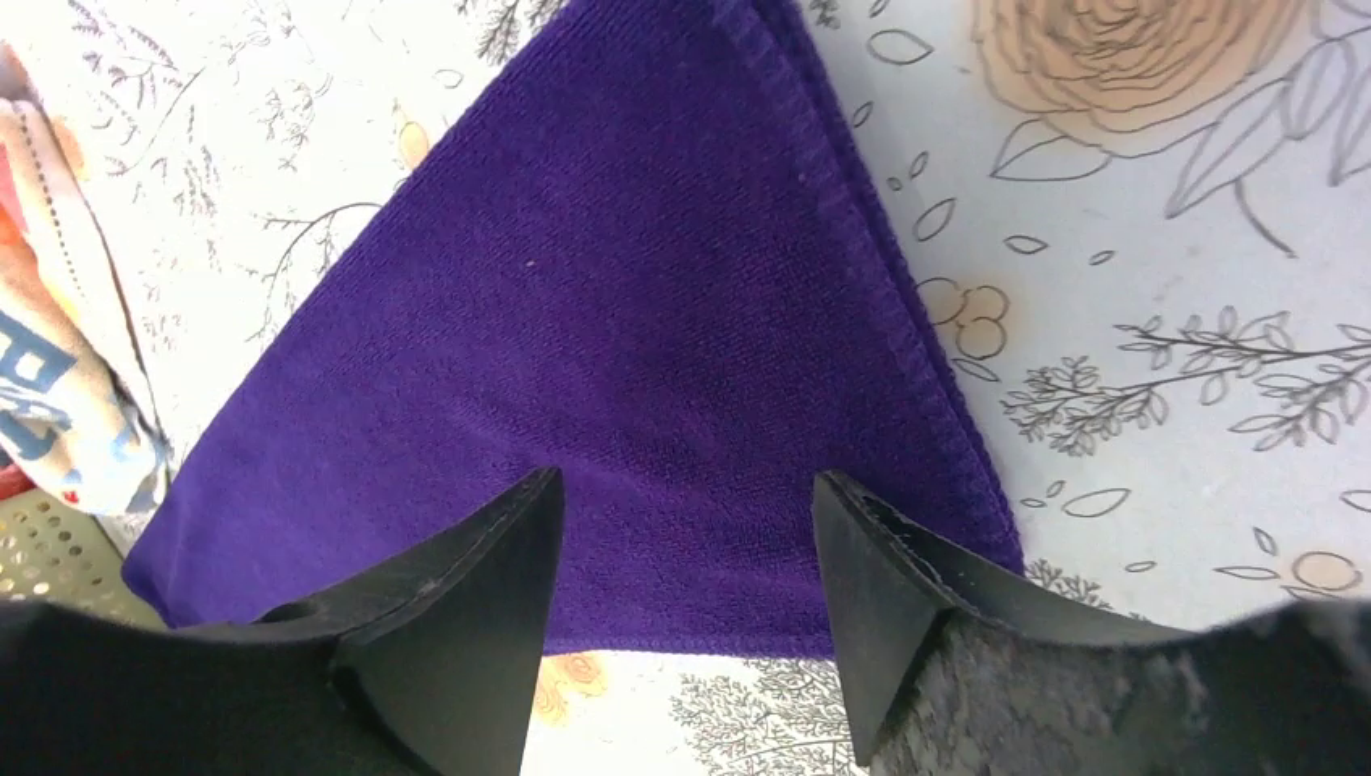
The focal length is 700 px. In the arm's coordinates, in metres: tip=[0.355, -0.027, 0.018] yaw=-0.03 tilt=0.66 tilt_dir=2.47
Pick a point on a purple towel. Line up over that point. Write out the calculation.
Purple towel: pixel (616, 307)
Where the gripper would land: (721, 446)
Gap right in the image ≈ -0.028 m
Gap up in the image ≈ 0.028 m
Image right, in the arm's axes = (cos(yaw), sin(yaw)) = (cos(-0.03), sin(-0.03)) = (1.000, -0.030)
Image up, in the arm's axes = (-sin(yaw), cos(yaw)) = (0.030, 1.000)
Move = gap right * image right + gap up * image up = -0.028 * (1.000, -0.030) + 0.028 * (0.030, 1.000) = (-0.027, 0.029) m
Target = tip + move = (0.355, -0.027) + (-0.027, 0.029) = (0.328, 0.002) m
Length of the move = sqrt((-0.027)^2 + 0.029^2) = 0.040 m
Lined up to begin with (within 0.02 m)? 0.040 >= 0.02, so no
